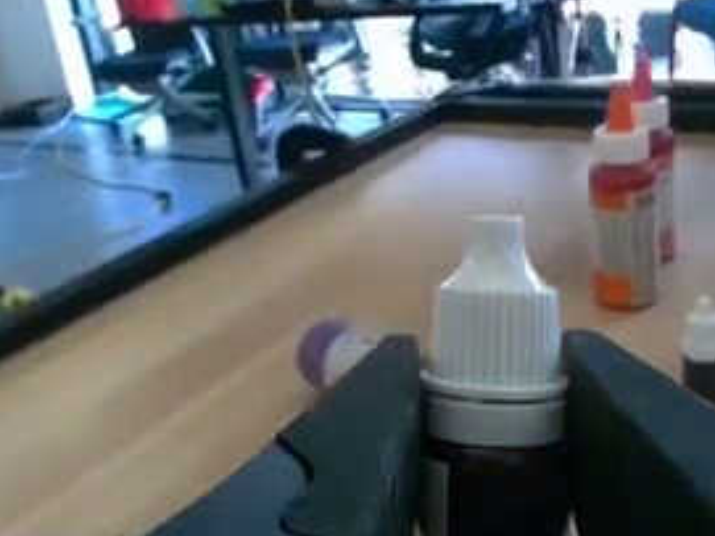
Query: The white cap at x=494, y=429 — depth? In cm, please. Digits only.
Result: 9.2
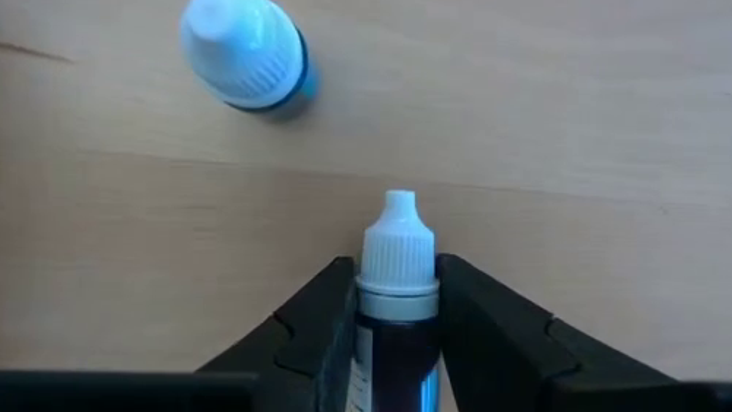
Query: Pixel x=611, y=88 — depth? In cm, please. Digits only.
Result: 10.1
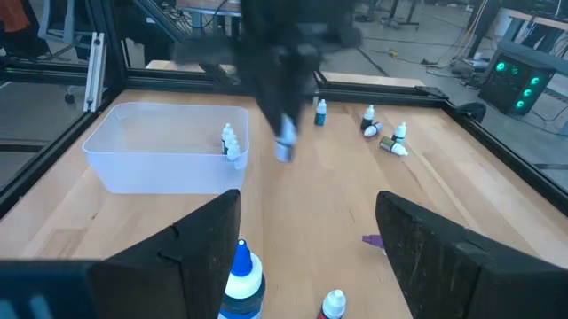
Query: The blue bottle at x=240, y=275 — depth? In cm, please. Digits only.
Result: 17.7
